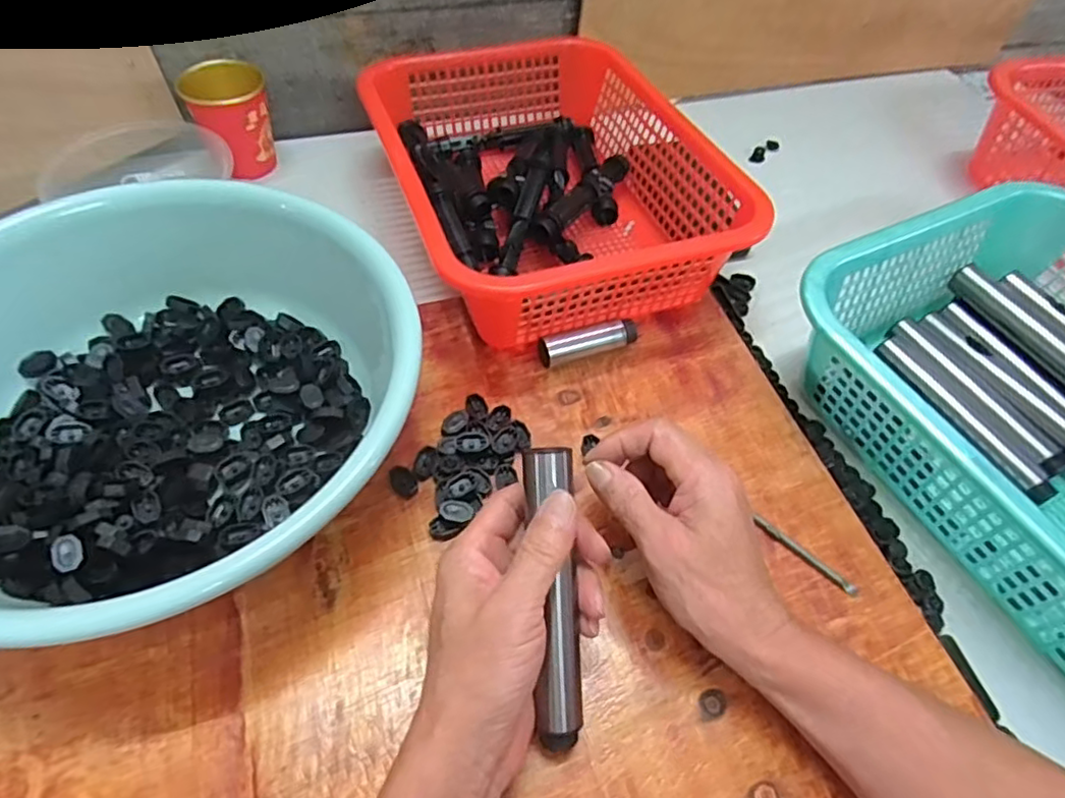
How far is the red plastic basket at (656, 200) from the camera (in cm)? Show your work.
Opposite edges: (519, 44), (638, 319)
Physical span: about 25.8 cm
Span in pixels = sqrt((638 - 519)^2 + (319 - 44)^2) = 300 px
Focal length: about 640 px
Depth = focal length * physical span / span in pixels = 640 * 25.8 / 300 = 55.0 cm
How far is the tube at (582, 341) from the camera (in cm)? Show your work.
Opposite edges: (538, 354), (637, 329)
Physical span: about 7.7 cm
Span in pixels = sqrt((637 - 538)^2 + (354 - 329)^2) = 102 px
Depth = focal length * physical span / span in pixels = 640 * 7.7 / 102 = 48.3 cm
